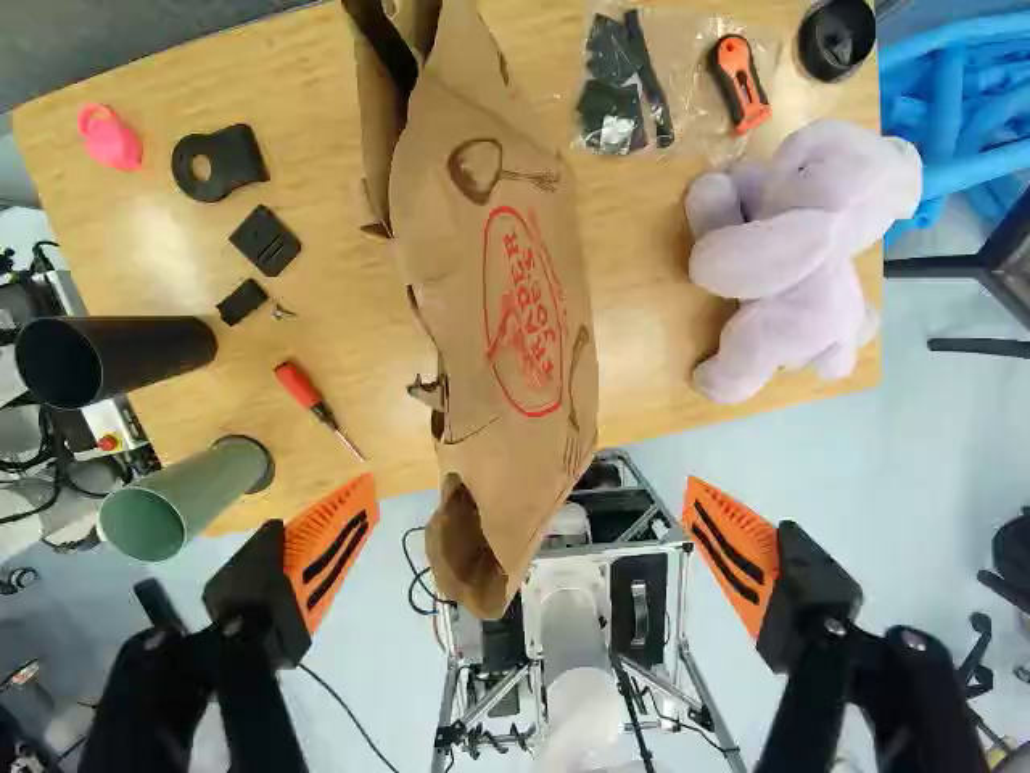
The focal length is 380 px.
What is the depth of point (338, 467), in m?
0.565
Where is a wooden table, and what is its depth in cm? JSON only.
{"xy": [346, 411], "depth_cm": 54.2}
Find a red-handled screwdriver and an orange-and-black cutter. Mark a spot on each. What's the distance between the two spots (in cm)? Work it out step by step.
Red-handled screwdriver: pixel (308, 392), depth ~ 51.2 cm
Orange-and-black cutter: pixel (741, 84), depth ~ 44.6 cm
Offset across the image ~ 65.6 cm
Depth offset = 51.2 - 44.6 = 6.6 cm
Distance = sqrt(offset across the image**2 + depth offset**2) = sqrt(65.6**2 + 6.6**2) = 65.9 cm
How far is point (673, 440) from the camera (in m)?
1.328
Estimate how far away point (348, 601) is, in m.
1.465
